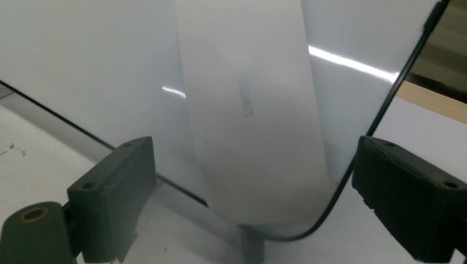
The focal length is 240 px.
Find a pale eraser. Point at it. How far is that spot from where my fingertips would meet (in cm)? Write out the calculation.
Where the fingertips would meet: at (252, 145), depth ≈ 11.2 cm
Pale eraser: at (253, 116), depth ≈ 11.6 cm
Forward = object depth − fingertip depth = 11.6 − 11.2 = 0.4 cm
Right of the fingertips ≈ 0.1 cm
Down from the fingertips ≈ -1.4 cm
Distance = √(forward² + right² + down²) = √(0.4² + 0.1² + (-1.4)²) = 1.5 cm
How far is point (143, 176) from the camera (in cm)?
8.1
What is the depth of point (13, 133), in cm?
19.0
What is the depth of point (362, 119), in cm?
12.4
